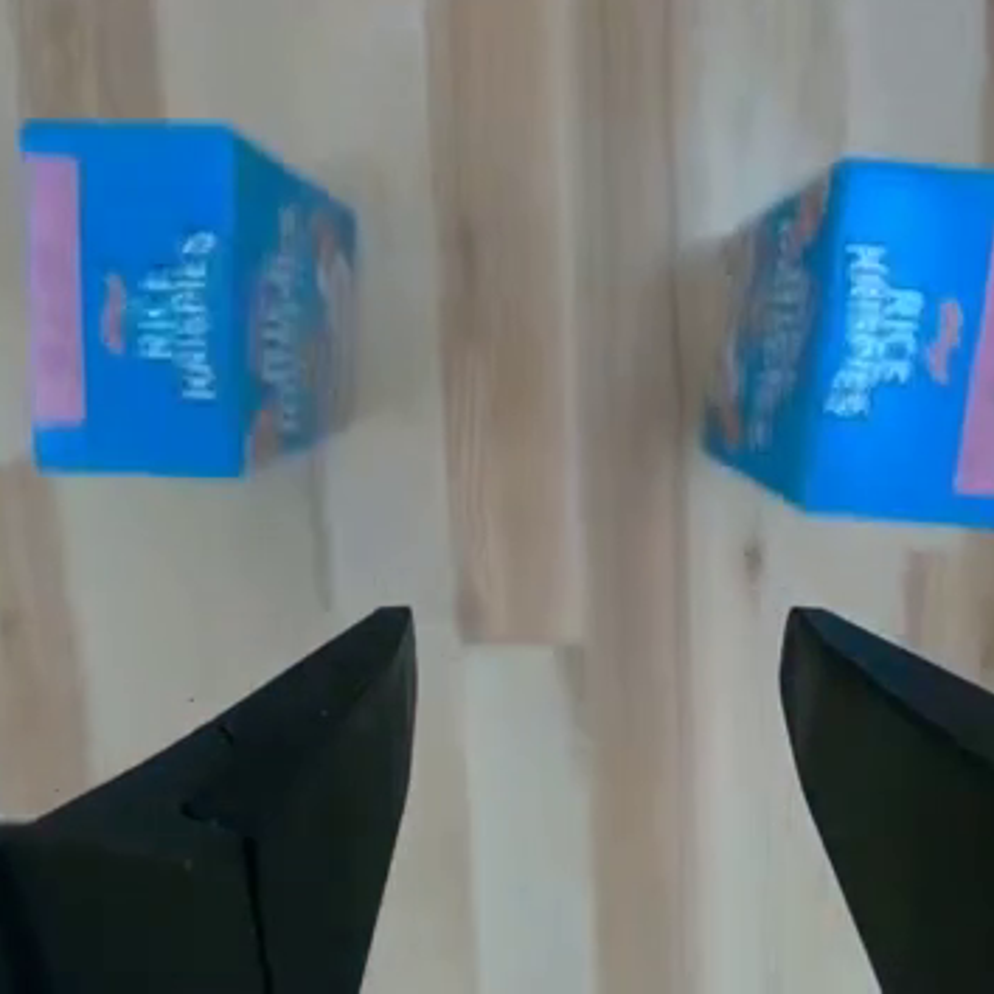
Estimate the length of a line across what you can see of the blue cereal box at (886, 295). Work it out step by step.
Real span ≈ 7.0 cm
Edge pixels: (852, 516), (908, 163)
Span in the image = √((908 − 852)² + (516 − 163)²) = 357 px
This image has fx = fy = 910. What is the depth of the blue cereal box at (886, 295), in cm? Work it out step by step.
Distance from the camera = focal length × real span / span in the image = 910 × 7.0 / 357 = 17.8 cm
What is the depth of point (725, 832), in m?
0.326
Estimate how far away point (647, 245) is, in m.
0.295
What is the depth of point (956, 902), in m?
0.071
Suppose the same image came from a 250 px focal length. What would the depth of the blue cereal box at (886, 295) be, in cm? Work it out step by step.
Distance from the camera = focal length × real span / span in the image = 250 × 7.0 / 357 = 4.9 cm
